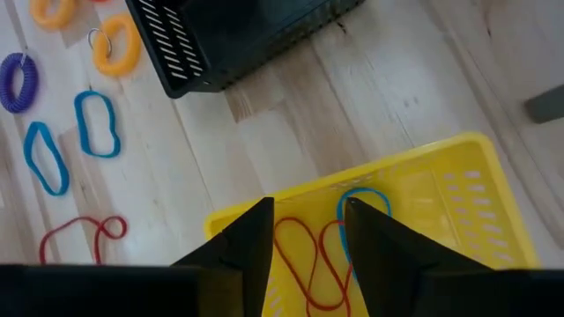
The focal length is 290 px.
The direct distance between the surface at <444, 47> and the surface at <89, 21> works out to 30.9cm.
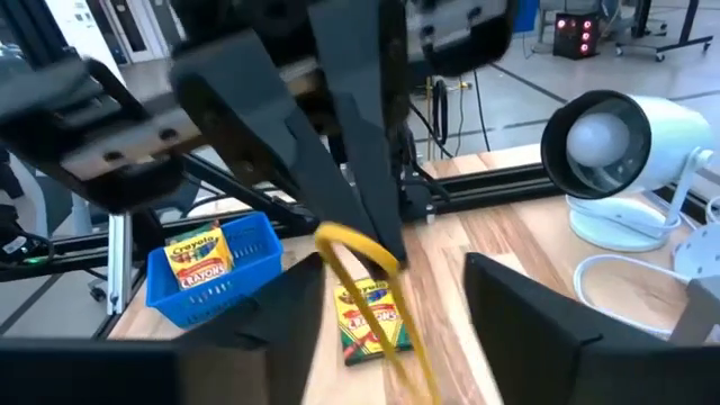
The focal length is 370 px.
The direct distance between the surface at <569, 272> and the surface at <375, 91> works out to 39.3cm.
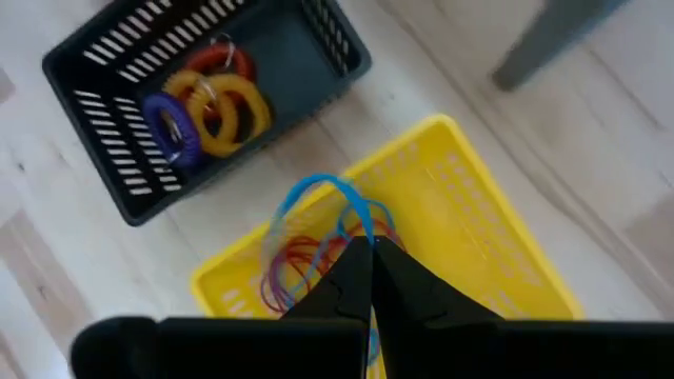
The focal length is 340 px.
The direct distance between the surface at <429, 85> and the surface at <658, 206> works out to 14.6cm.
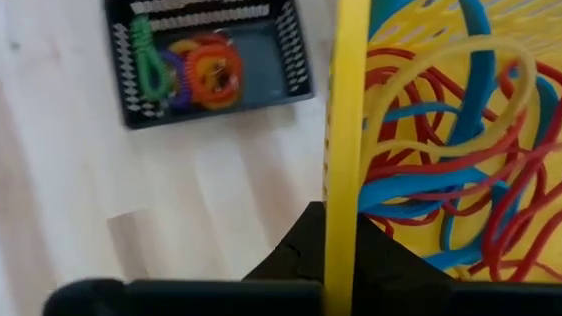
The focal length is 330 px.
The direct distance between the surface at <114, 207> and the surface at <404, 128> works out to 25.8cm.
